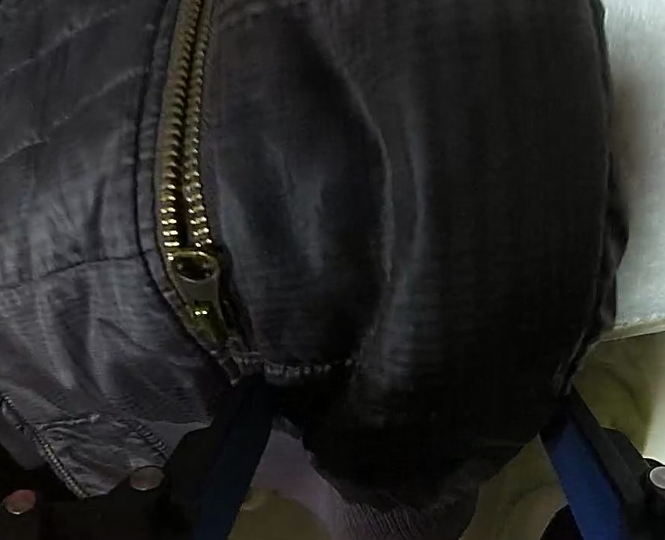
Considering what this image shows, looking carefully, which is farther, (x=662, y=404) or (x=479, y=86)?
(x=662, y=404)

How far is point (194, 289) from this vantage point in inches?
3.95

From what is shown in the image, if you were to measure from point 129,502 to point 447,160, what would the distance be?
0.237 ft

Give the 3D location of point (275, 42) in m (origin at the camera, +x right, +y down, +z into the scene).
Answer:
(-0.012, -0.043, 0.082)

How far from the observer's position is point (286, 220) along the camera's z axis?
0.289ft

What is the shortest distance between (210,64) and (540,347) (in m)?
0.087

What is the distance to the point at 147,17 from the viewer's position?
0.347 ft

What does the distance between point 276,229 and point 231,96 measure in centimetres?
2.8

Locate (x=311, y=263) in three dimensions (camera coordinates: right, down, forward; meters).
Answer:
(-0.004, -0.001, 0.087)

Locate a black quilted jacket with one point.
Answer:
(352, 63)

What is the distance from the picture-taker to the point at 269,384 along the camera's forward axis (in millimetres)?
106

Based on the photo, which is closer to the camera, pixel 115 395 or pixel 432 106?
pixel 432 106

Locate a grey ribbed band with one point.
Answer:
(391, 530)

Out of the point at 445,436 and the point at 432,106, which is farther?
the point at 445,436

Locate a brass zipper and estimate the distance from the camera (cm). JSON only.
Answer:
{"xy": [186, 116], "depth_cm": 9.6}

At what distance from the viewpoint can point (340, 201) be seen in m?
0.082

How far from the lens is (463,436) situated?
8.7 centimetres

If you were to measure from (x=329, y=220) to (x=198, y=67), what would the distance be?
0.048 m

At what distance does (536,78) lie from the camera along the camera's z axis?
5.8 centimetres

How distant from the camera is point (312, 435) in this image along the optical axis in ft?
0.352
